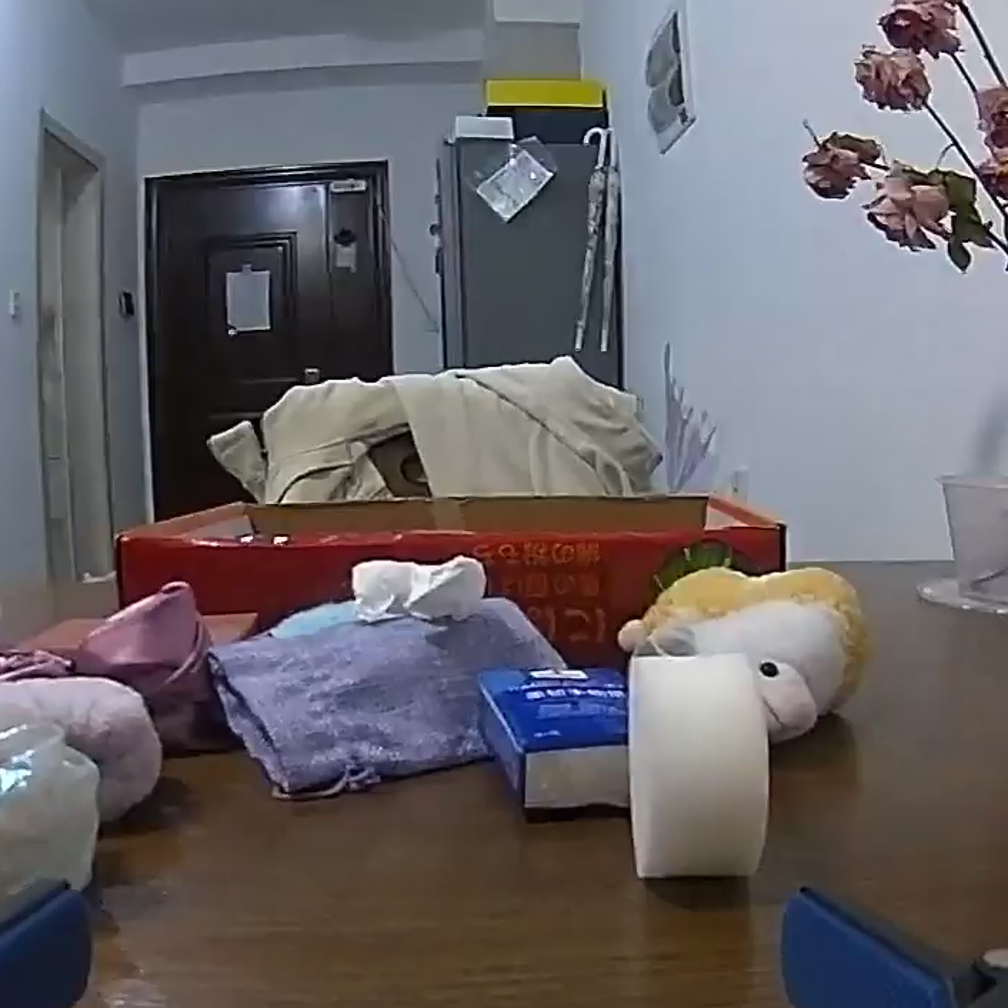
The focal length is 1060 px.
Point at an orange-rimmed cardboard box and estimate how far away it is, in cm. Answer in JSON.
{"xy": [583, 567], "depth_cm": 48.7}
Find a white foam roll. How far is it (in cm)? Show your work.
Location: (694, 708)
Opposite edges: (698, 657), (698, 875)
Size in the image = 875 - 657 = 218 px
True size ~ 5.5 cm
Distance = focal length * true size / size in the image = 1060 * 5.5 / 218 = 26.7 cm
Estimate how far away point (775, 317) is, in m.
1.802
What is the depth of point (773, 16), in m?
1.591
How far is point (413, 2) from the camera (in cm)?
385.7
